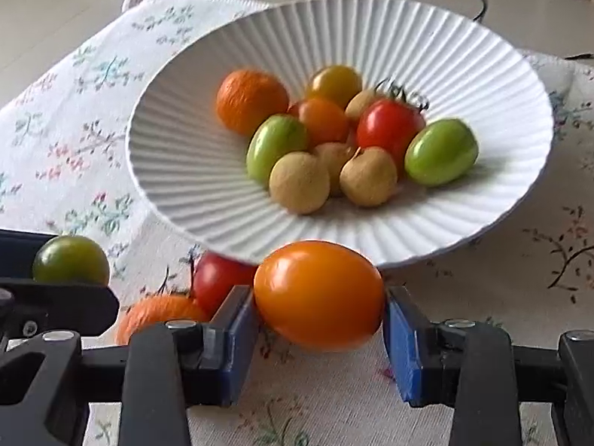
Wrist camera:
The depth of the plate seen at x=203, y=140 relative to the orange tomato seen at x=319, y=295, from the camera's perspective: farther.
The plate seen at x=203, y=140 sits, compared with the orange tomato seen at x=319, y=295, to the left in the photo.
The orange tomato seen at x=319, y=295 is the target; the vertical direction the plate seen at x=203, y=140 needs to travel in the image is down.
